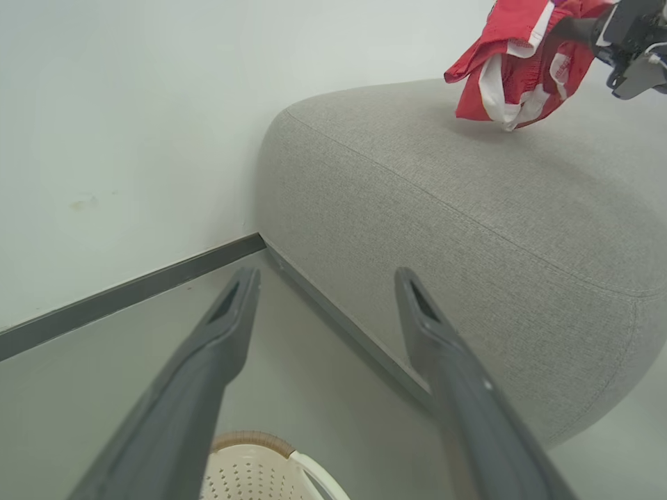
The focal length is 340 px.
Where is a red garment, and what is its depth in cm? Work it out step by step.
Position in the image: (525, 68)
Edge pixels: (485, 25), (576, 90)
Size in pixels = √((576 - 485)² + (90 - 25)²) = 112 px
True size ≈ 12.1 cm
Distance = focal length × true size / size in pixels = 340 × 12.1 / 112 = 36.7 cm
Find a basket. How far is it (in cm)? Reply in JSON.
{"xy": [259, 470], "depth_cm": 33.1}
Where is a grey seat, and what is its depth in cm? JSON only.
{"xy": [534, 216], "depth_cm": 31.5}
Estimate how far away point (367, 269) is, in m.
0.412
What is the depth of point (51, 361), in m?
0.481
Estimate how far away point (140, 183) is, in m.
0.480
